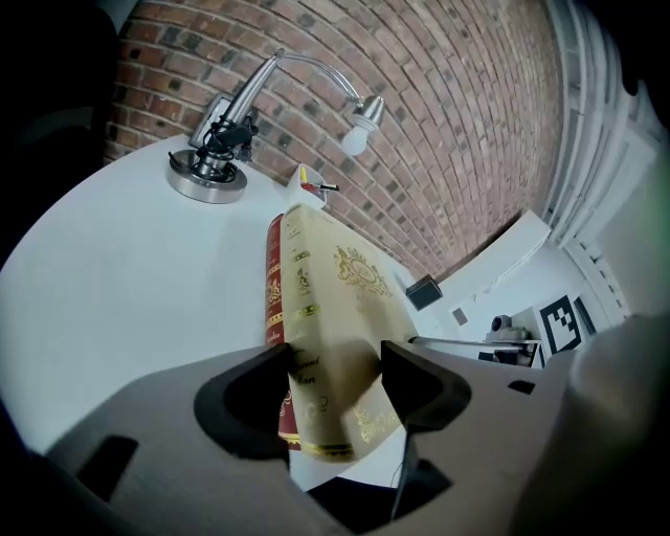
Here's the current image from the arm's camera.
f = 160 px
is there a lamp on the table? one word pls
Yes
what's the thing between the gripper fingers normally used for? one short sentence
It's a book, normally used for reading.
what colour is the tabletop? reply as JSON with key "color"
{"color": "white"}
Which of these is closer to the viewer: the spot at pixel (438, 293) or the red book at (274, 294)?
Should be the red book at (274, 294).
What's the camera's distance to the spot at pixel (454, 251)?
Close to 103.4 centimeters.
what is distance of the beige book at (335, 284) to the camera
The depth is 10.6 centimeters.
